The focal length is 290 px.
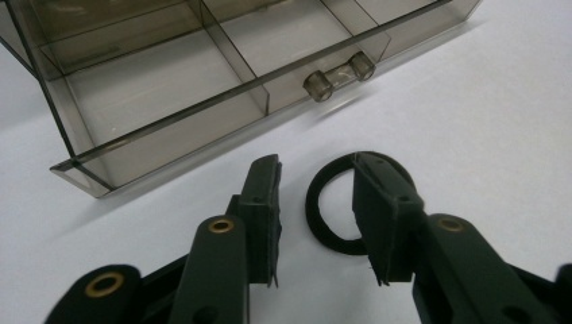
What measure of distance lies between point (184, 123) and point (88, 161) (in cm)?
3.2

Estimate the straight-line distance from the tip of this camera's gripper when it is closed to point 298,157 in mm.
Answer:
22

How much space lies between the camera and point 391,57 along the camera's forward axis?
0.17m

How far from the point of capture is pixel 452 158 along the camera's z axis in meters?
0.14

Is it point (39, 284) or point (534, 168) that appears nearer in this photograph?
point (39, 284)

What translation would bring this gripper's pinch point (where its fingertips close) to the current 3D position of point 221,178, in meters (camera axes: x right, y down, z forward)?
(-0.037, 0.000, 0.012)

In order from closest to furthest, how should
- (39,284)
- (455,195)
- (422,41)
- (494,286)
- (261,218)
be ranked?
(494,286), (261,218), (39,284), (455,195), (422,41)

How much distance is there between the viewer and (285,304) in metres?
0.11

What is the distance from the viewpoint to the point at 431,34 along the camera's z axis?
0.17 metres

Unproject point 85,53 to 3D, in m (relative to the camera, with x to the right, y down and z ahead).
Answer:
(-0.094, -0.051, 0.136)

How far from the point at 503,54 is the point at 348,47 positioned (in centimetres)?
11.6

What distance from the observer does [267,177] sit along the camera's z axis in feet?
0.26

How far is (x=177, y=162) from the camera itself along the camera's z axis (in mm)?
127

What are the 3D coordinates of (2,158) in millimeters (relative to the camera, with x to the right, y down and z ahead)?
(-118, -2, 121)

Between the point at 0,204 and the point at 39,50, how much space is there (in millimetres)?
65

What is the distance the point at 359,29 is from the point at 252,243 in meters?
0.15

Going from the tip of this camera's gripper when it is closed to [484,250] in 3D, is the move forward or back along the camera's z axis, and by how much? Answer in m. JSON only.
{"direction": "back", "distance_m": 0.059}

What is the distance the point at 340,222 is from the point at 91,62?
14.0 centimetres

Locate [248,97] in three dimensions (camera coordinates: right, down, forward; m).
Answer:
(-0.015, -0.025, 0.116)

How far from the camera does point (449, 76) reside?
164 mm

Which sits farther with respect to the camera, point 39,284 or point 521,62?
point 521,62

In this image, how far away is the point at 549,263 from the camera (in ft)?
0.40

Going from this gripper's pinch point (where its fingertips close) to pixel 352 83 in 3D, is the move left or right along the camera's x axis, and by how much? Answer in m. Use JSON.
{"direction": "right", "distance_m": 0.022}

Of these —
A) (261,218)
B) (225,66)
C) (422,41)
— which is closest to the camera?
(261,218)

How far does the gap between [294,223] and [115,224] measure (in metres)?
0.07

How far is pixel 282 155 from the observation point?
13.3cm

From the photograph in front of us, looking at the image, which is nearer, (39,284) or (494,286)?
(494,286)
